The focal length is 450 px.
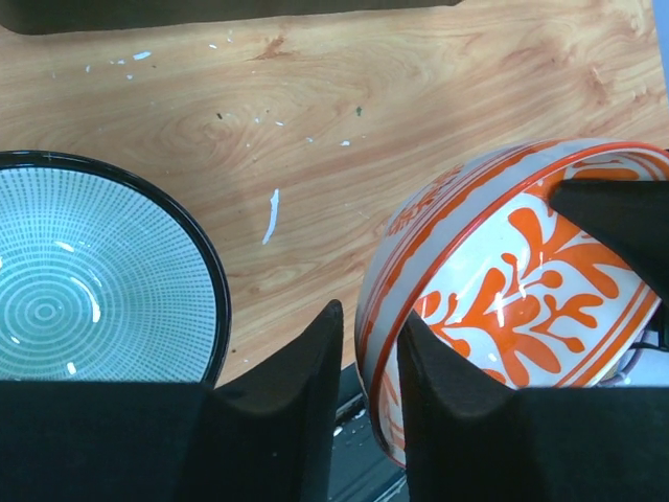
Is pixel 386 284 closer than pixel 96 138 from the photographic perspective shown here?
Yes

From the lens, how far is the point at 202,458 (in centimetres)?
4.1

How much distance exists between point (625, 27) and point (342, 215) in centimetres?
43.3

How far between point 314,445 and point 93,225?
5.37 inches

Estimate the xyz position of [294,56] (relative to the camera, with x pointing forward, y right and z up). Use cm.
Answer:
(28.1, -2.4, 11.9)

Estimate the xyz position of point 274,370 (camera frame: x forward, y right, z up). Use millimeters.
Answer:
(90, -12, -24)

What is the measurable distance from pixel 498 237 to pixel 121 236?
0.145m

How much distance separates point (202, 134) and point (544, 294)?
0.194 metres

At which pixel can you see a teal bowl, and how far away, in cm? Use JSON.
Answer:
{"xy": [45, 282], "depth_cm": 19.5}

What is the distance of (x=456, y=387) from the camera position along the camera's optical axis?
0.260ft

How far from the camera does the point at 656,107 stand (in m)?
0.516

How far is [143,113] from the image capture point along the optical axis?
240mm

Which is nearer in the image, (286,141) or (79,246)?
(79,246)

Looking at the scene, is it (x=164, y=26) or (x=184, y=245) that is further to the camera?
(x=164, y=26)

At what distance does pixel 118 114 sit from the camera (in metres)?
0.235

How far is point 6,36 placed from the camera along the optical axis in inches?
8.39

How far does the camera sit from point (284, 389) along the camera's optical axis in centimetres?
7.9

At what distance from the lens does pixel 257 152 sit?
0.887 ft
